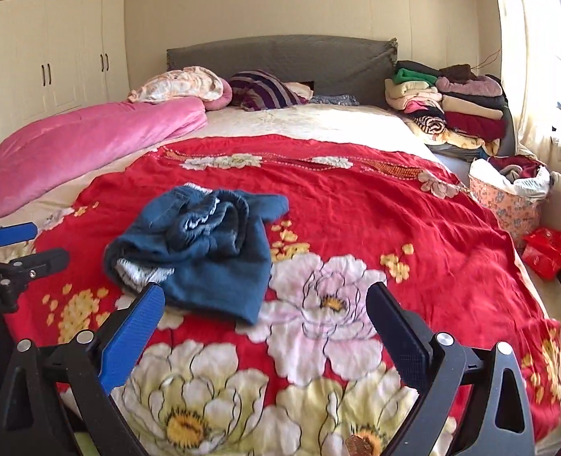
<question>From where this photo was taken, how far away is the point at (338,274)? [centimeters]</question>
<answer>27.7</answer>
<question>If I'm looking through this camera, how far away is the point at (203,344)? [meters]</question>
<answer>0.209</answer>
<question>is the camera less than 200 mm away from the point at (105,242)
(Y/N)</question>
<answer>N</answer>
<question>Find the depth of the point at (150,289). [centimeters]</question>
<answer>9.8</answer>
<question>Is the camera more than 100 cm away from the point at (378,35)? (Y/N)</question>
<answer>Y</answer>
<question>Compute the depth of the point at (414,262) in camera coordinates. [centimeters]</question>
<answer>28.6</answer>
